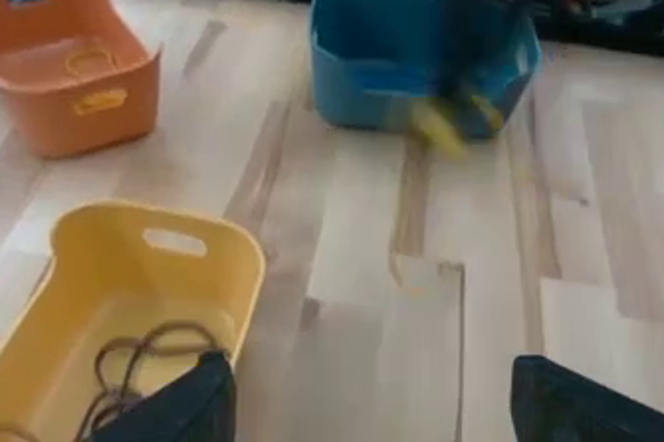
Should you shift left or right to be lined up with the orange basket at [68, 64]? Use a full sentence. Answer: Horizontally, the orange basket at [68, 64] is offset from the gripper to the left.
Does the end effector need a leftward or rightward shift to align with the yellow basket at [157, 266]? Use a full sentence. Answer: The yellow basket at [157, 266] is positioned to the gripper's left.
After going 300 mm forward, am I still short of the yellow basket at [157, 266]? (Y/N) Answer: N
What's the fingertip-to-target distance if the target is the teal basket at [373, 22]? Report lengths in mm. Use a full sentence. Answer: The gap from the gripper tips to the teal basket at [373, 22] is around 425 mm.
Give the along-axis distance from the fingertip plane to the orange basket at [68, 64]. Report lengths in mm. Use a full sentence. Answer: Projected onto the approach axis, the distance from the fingertips to the orange basket at [68, 64] comes to 402 mm.
